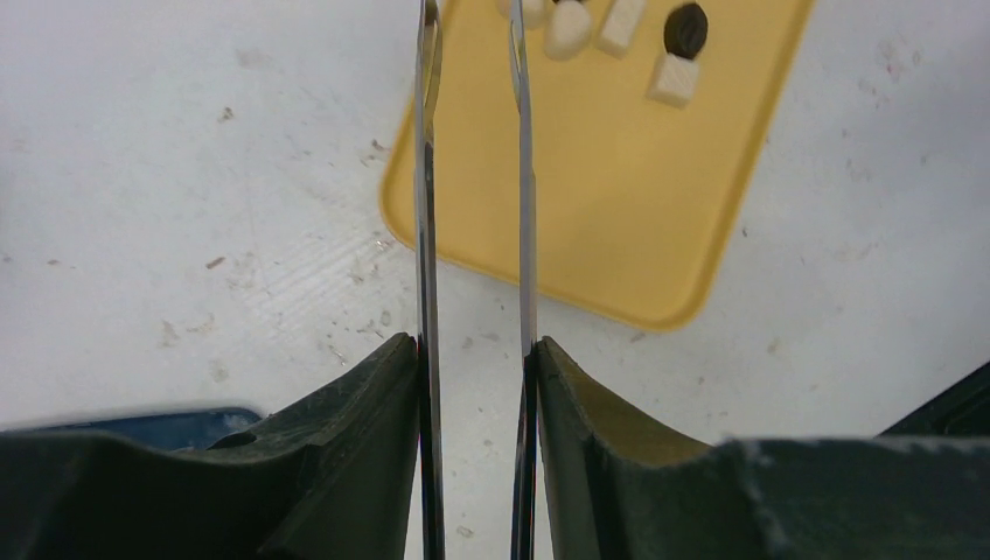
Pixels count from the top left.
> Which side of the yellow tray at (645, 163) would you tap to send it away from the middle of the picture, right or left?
Left.
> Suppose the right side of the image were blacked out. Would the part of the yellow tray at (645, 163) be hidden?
Yes.
